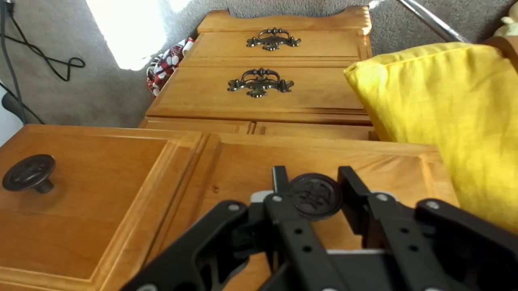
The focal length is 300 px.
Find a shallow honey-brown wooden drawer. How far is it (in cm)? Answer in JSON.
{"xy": [79, 229], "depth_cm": 18.5}
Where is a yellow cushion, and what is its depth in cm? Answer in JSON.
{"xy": [436, 90], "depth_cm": 28.8}
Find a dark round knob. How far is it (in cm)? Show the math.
Position in the image: (27, 174)
Edge pixels: (7, 171), (50, 174)
Apparent size = sqrt((50 - 7)^2 + (174 - 171)^2) = 43 px
Physical size: about 3.1 cm
Distance from the camera = focal length * physical size / apparent size = 300 * 3.1 / 43 = 21.6 cm
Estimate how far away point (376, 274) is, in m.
0.087
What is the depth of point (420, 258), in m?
0.084
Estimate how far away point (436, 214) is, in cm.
11.4
